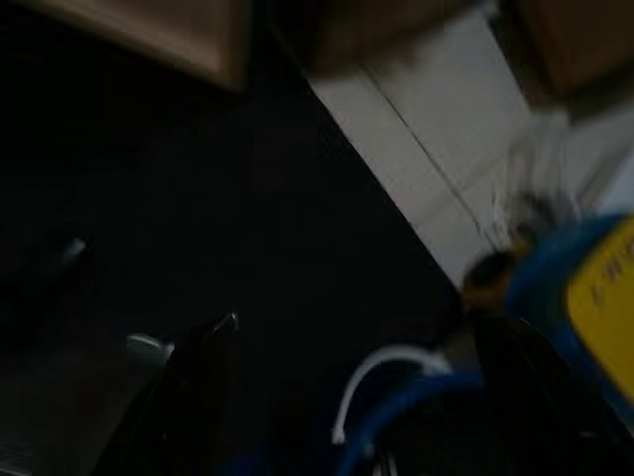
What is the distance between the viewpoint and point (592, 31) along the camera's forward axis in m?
0.746

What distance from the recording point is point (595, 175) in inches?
33.28

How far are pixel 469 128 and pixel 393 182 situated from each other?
20.9 centimetres

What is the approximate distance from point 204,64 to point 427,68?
447 millimetres

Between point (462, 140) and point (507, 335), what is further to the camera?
point (462, 140)

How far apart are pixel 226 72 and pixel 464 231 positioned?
51.1 centimetres

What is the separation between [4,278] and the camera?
56.1 centimetres

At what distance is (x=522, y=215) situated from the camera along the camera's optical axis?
78.1 cm

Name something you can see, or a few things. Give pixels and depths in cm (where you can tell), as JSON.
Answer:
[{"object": "blue bucket", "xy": [436, 406], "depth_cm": 44.8}, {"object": "black mat", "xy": [198, 198]}]

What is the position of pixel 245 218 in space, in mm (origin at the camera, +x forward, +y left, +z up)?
(659, 119, 25)

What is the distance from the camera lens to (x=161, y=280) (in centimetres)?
61.5

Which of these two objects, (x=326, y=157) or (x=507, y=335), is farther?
(x=326, y=157)

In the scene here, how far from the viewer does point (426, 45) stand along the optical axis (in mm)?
808

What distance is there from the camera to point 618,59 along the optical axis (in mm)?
747

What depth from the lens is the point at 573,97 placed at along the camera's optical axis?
0.861 meters

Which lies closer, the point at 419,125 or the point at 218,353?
the point at 218,353

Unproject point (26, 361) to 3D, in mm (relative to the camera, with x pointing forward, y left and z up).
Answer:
(552, 404, -177)

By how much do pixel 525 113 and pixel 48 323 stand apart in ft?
3.095
